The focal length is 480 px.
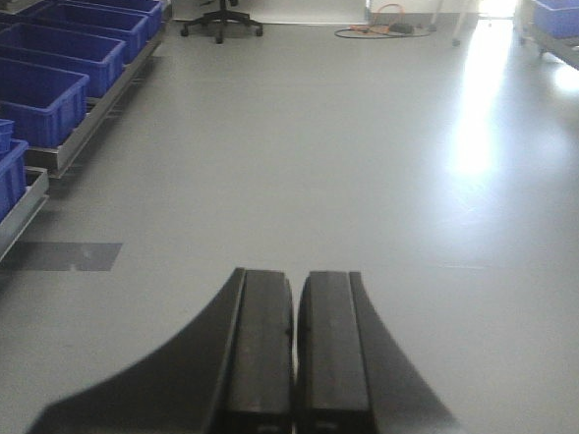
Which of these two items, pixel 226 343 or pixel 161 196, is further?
pixel 161 196

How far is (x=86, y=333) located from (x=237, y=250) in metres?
0.500

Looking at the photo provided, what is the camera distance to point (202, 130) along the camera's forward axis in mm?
2338

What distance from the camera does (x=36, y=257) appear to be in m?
1.555

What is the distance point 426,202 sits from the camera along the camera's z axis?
1.801m

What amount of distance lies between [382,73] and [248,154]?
4.334ft

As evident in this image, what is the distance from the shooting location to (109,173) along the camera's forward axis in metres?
1.995

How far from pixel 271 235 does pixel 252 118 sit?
3.272 feet

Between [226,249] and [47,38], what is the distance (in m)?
1.439

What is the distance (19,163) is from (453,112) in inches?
78.02

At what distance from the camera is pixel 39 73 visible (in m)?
1.801

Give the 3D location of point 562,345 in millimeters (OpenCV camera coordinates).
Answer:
(683, 320, 1254)

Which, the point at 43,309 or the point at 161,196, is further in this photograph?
the point at 161,196

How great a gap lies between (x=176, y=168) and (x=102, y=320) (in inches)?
33.10

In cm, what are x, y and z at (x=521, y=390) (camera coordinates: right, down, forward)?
(53.1, 39.6, 115.3)

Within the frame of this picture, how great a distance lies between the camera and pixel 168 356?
0.285 ft

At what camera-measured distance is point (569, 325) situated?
1.306m

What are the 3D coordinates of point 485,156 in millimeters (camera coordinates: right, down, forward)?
(834, -260, 2087)

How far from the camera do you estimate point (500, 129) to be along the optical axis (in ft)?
7.573

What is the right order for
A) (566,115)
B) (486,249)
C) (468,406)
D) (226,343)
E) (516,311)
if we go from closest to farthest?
(226,343), (468,406), (516,311), (486,249), (566,115)

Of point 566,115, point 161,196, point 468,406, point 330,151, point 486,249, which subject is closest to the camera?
point 468,406

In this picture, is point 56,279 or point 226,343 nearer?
point 226,343

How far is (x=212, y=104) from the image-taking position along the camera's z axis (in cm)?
260.7
